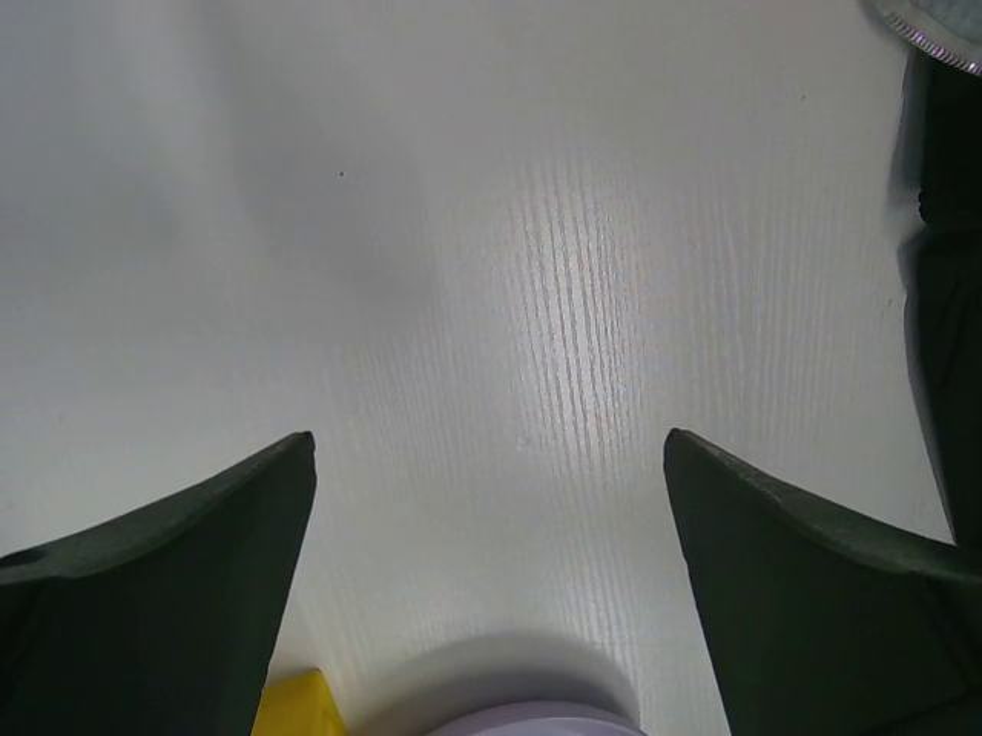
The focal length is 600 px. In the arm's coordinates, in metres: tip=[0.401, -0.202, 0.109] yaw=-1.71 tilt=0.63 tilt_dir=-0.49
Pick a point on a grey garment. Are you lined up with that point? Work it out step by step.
Grey garment: at (942, 29)
Where the gripper would land if lowered straight down: (434, 350)
Offset right in the picture ≈ 0.199 m
Offset up in the picture ≈ 0.119 m
Picture right, in the arm's axes = (cos(yaw), sin(yaw)) = (cos(-1.71), sin(-1.71)) = (-0.139, -0.990)
Picture up, in the arm's axes = (-sin(yaw), cos(yaw)) = (0.990, -0.139)
Move = offset right · picture right + offset up · picture up = 0.199 · (-0.139, -0.990) + 0.119 · (0.990, -0.139) = (0.090, -0.214) m
New position = tip + move = (0.401, -0.202) + (0.090, -0.214) = (0.491, -0.416) m
Distance to move = √(0.090² + (-0.214)²) = 0.232 m
Lined up (within 0.02 m)? 0.232 ≥ 0.02, so no
